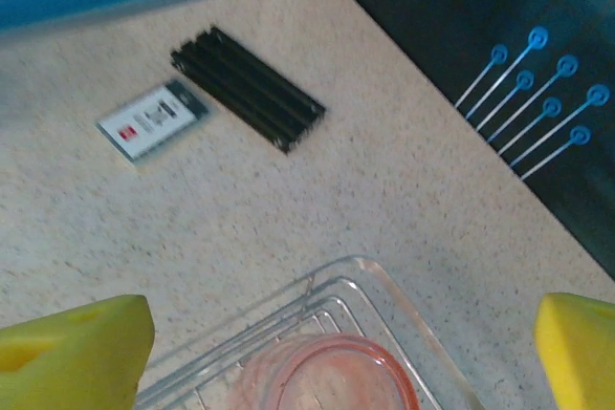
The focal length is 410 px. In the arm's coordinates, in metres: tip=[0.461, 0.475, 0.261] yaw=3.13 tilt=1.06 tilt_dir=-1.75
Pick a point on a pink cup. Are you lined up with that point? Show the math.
Pink cup: at (325, 381)
Where the gripper would land if it went straight down: (287, 360)
Gap right in the image ~ 0.015 m
Gap up in the image ~ -0.007 m
Image right, in the arm's axes = (cos(yaw), sin(yaw)) = (cos(3.13), sin(3.13)) = (-1.000, 0.012)
Image up, in the arm's axes = (-sin(yaw), cos(yaw)) = (-0.012, -1.000)
Move = gap right * image right + gap up * image up = 0.015 * (-1.000, 0.012) + (-0.007) * (-0.012, -1.000) = (-0.015, 0.007) m
New position = tip + move = (0.461, 0.475) + (-0.015, 0.007) = (0.446, 0.482) m
Length of the move = sqrt((-0.015)**2 + 0.007**2) = 0.017 m
Lined up (within 0.02 m)? 0.017 < 0.02, so yes
